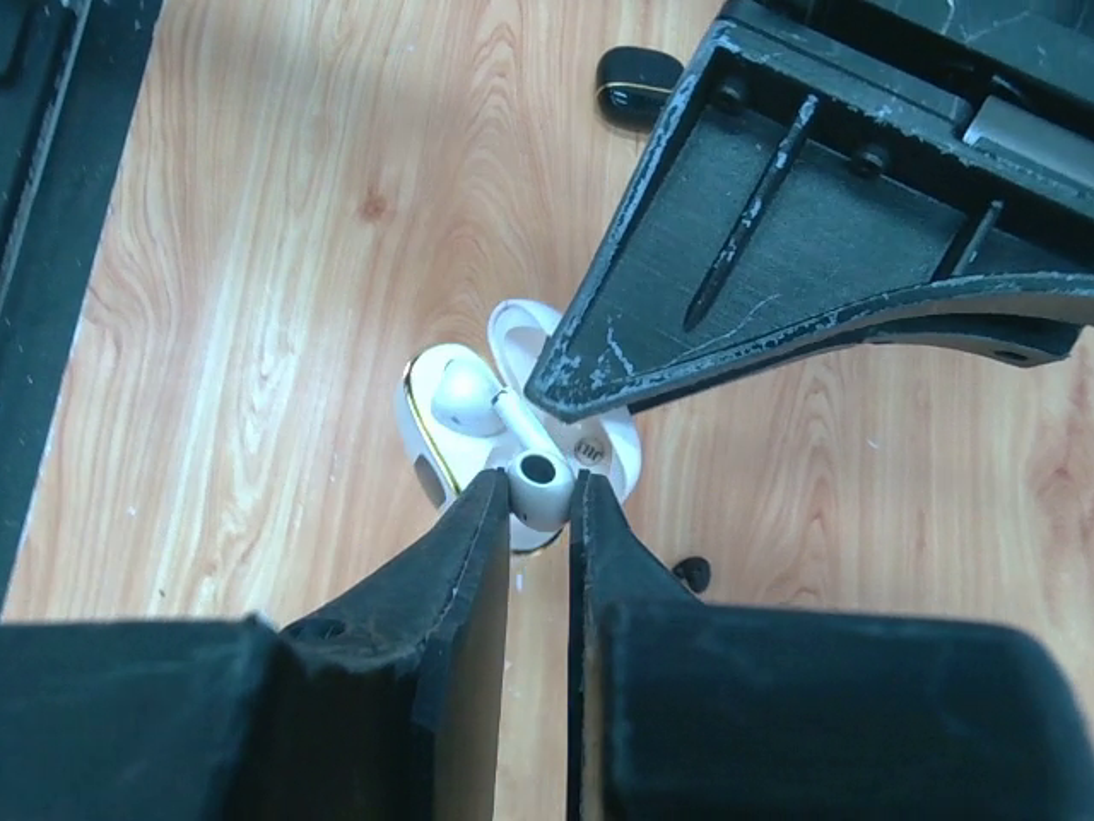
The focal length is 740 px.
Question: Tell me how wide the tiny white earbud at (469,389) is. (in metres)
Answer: Roughly 0.013 metres.

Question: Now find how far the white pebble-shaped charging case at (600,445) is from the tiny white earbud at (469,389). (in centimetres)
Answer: Roughly 3.1 centimetres.

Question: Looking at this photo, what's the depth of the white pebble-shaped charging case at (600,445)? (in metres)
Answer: Roughly 0.160 metres.

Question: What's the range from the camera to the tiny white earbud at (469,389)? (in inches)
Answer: Roughly 6.4 inches.

